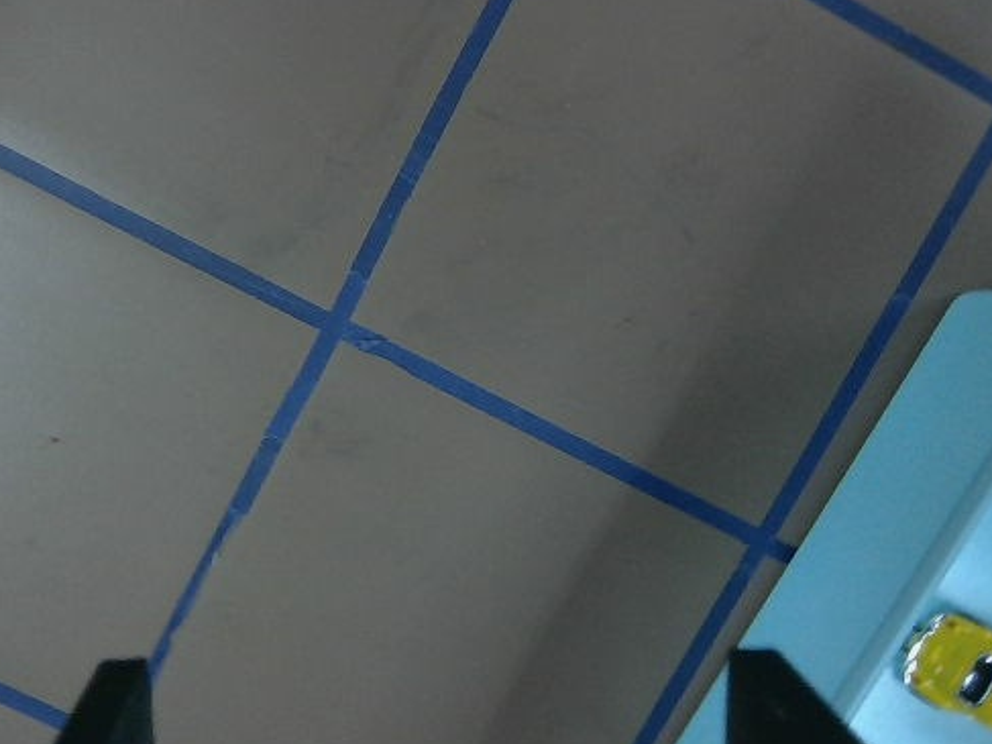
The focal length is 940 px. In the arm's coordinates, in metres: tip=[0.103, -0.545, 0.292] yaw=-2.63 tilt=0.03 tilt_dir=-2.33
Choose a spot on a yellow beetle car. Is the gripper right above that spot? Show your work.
Yellow beetle car: pixel (954, 657)
Spot straight below the gripper: (374, 402)
Gap right in the picture ≈ 0.275 m
Gap up in the picture ≈ -0.128 m
Picture right, in the arm's axes = (cos(yaw), sin(yaw)) = (cos(-2.63), sin(-2.63)) = (-0.872, -0.490)
Picture up, in the arm's axes = (-sin(yaw), cos(yaw)) = (0.490, -0.872)
Move = gap right × picture right + gap up × picture up = 0.275 × (-0.872, -0.490) + (-0.128) × (0.490, -0.872) = (-0.303, -0.023) m
New position = tip + move = (0.103, -0.545) + (-0.303, -0.023) = (-0.200, -0.568) m
Length of the move = √((-0.303)² + (-0.023)²) = 0.304 m
Lined up (within 0.02 m)? 0.304 ≥ 0.02, so no
